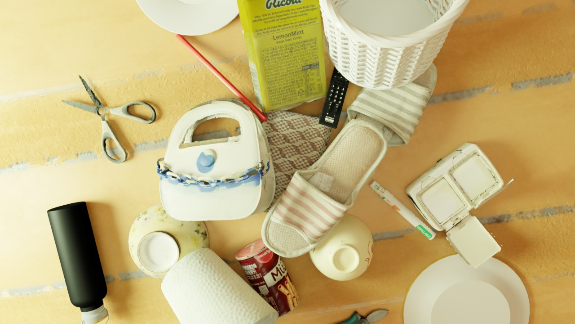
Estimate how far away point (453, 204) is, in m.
0.631
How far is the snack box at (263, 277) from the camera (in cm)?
71.6
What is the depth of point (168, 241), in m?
0.684
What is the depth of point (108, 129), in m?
0.710
